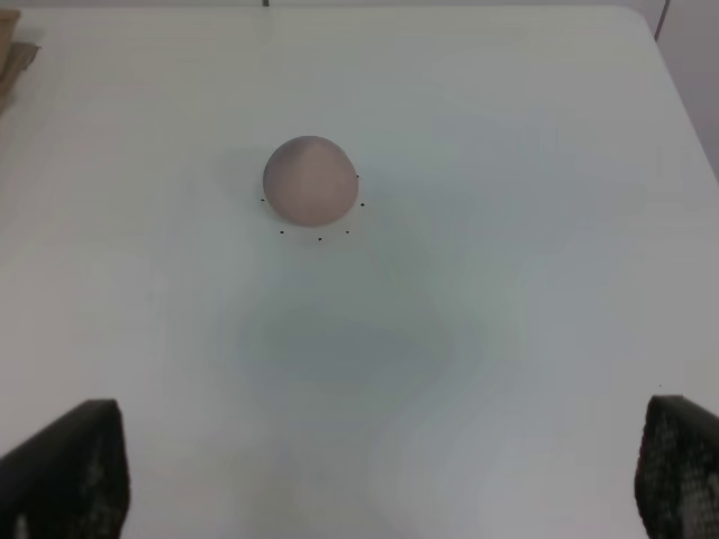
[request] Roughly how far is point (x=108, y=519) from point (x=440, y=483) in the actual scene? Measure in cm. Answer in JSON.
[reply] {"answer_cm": 29.0}
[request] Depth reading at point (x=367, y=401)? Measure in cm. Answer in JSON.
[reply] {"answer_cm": 40.9}
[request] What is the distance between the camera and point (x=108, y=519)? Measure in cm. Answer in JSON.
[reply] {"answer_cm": 11.0}
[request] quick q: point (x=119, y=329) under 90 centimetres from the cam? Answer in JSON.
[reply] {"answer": true}
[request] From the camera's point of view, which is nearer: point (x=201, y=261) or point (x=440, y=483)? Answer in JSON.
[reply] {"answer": "point (x=440, y=483)"}
